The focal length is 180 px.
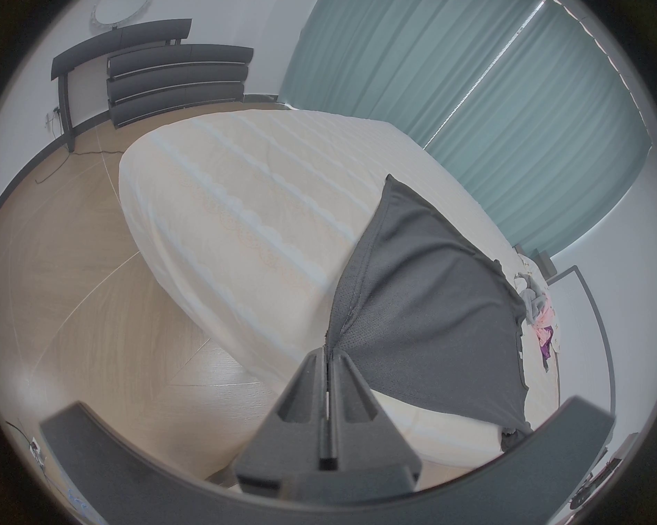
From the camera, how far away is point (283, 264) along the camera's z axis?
0.562ft

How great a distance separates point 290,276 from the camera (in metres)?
0.169

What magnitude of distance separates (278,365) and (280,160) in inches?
11.11

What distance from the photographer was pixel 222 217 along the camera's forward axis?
0.168 metres

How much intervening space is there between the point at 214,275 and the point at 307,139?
13.16 inches

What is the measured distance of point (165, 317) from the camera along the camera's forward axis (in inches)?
15.67

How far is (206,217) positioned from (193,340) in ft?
1.479

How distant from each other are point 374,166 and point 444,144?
1.360 meters

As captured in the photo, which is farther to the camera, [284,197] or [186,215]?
[284,197]

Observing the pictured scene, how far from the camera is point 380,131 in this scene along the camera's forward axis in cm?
71.3

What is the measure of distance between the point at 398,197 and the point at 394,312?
24.9cm

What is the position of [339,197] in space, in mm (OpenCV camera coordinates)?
(16, -98, 261)

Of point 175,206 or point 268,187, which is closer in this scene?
point 175,206

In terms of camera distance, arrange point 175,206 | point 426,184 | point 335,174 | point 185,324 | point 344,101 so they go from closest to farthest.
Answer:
point 175,206 < point 335,174 < point 185,324 < point 426,184 < point 344,101

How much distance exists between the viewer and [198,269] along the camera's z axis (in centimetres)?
15.7

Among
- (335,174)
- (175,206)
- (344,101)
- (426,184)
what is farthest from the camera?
(344,101)

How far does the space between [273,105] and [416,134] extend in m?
1.519

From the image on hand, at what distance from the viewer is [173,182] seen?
16.0 cm

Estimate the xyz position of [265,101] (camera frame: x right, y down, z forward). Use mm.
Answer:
(-696, -1790, 1507)

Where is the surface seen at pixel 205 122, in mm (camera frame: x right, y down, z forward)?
(-215, -245, 223)

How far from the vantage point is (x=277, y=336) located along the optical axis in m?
0.153

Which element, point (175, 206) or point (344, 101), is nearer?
point (175, 206)

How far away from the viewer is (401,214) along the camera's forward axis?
287 millimetres
